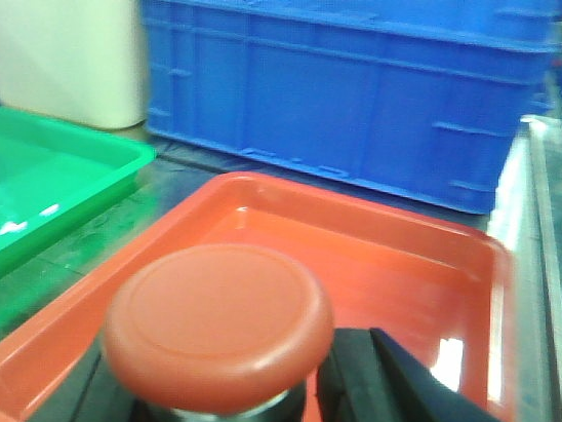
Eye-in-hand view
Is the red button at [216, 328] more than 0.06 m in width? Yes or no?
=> No.
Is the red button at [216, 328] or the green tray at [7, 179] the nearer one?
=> The red button.
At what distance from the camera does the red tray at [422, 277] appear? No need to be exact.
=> 0.41 m.
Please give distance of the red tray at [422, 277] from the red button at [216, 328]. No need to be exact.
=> 0.36 m.
